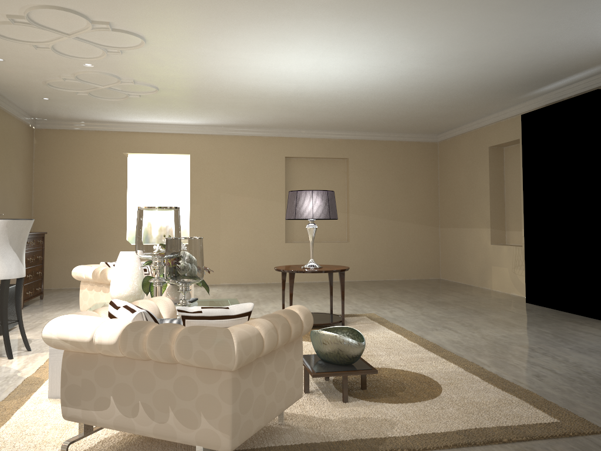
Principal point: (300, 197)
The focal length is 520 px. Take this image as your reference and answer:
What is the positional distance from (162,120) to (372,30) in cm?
426

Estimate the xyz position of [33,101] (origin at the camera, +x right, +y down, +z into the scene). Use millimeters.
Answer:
(-3214, -1160, 6262)

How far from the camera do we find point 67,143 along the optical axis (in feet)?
24.4

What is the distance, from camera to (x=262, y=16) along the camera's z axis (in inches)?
145

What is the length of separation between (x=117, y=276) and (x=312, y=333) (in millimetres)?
1656

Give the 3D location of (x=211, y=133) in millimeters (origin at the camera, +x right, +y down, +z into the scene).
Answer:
(-1340, -974, 7835)

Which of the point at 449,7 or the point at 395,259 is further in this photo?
the point at 395,259

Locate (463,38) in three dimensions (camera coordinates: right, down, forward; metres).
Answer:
(1.30, -1.27, 4.14)

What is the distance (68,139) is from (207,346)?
6.67 metres

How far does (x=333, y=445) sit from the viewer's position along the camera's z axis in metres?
2.07

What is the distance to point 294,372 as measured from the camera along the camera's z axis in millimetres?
2114

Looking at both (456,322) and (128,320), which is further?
(456,322)

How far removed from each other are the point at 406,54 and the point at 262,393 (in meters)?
3.48

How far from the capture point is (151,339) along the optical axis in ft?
5.74

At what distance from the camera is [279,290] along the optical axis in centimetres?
705

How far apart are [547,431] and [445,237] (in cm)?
627

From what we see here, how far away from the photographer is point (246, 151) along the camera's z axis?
26.1 feet

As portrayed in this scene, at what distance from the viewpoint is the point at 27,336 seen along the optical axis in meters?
4.19

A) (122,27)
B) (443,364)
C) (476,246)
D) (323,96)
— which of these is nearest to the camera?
(443,364)

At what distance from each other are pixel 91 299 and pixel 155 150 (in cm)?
375

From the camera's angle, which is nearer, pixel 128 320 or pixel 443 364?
pixel 128 320

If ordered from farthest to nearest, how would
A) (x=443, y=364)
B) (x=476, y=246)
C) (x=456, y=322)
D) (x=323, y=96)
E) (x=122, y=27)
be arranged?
(x=476, y=246)
(x=323, y=96)
(x=456, y=322)
(x=122, y=27)
(x=443, y=364)

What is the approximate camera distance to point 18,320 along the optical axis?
145 inches
